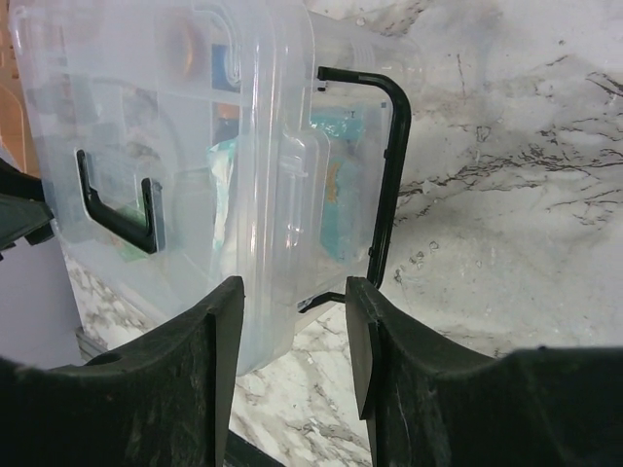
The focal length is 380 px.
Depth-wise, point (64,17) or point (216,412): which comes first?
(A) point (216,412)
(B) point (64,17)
A
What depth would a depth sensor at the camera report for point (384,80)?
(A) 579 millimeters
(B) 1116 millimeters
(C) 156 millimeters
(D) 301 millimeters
C
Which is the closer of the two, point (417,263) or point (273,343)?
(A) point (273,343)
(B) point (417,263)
A
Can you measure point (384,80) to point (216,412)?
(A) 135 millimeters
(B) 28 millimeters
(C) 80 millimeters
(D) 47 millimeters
A
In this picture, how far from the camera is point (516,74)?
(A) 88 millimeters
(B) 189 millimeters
B
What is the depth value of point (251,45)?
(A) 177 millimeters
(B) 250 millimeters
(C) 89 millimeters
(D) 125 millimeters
D
